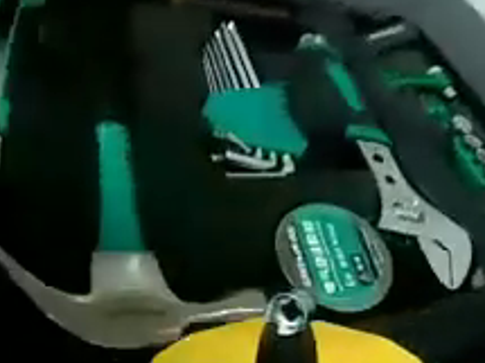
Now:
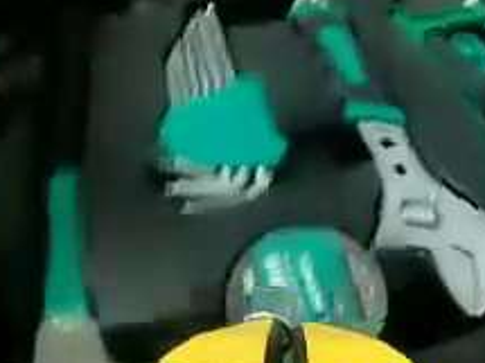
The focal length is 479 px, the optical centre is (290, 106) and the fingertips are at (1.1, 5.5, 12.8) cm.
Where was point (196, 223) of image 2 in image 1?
[241, 186]
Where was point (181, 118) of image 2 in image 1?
[220, 102]
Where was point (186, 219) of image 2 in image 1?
[231, 182]
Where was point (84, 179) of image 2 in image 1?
[137, 132]
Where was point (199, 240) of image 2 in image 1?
[245, 200]
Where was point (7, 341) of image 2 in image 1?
[62, 263]
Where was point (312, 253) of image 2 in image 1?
[336, 224]
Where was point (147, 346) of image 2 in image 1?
[204, 283]
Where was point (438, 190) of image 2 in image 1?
[419, 199]
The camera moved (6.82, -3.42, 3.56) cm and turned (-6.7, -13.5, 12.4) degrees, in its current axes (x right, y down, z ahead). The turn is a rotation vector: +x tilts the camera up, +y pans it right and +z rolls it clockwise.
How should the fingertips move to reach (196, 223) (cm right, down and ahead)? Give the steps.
Same point in image 1: (241, 186)
Lens distortion: small
Without the rotation = (241, 186) rotated by (6.7, 13.5, -12.4) degrees = (366, 126)
Shift in x = 366 − 196 = 170 px
Pixels from centre = 366 − 290 = 76 px
Depth = (focal length × move right − pixels from centre × move ahead) / shift = (479 × 6.82 − 76 × 3.56) / 170 = (3266.78 − 270.56) / 170 = 2996.22 / 170 = 17.6 cm
Right of the camera ≈ -3.6 cm
Down from the camera ≈ 4.5 cm
From the fingertips = (right, down, depth) − fingertips = (-3.6, 4.5, 17.6) − (1.1, 5.5, 12.8) = (-4.7, -1.0, 4.8) cm
Between the fingers? no
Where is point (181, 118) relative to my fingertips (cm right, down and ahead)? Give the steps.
Same point in image 1: (220, 102)
Lens distortion: small
Without the rotation = (220, 102) rotated by (6.7, 13.5, -12.4) degrees = (327, 49)
Shift in x = 327 − 181 = 146 px
Pixels from centre = 327 − 290 = 37 px
Depth = (focal length × move right − pixels from centre × move ahead) / shift = (479 × 6.82 − 37 × 3.56) / 146 = (3266.78 − 131.72) / 146 = 3135.06 / 146 = 21.5 cm
Right of the camera = (x − centre x) × depth / focal length = (181 − 290) × 21.5 / 479 = -4.9 cm
Down from the camera = (y − centre y) × depth / focal length = (118 − 106) × 21.5 / 479 = 0.5 cm
From the fingertips = (right, down, depth) − fingertips = (-4.9, 0.5, 21.5) − (1.1, 5.5, 12.8) = (-6.0, -5.0, 8.7) cm
Between the fingers? no
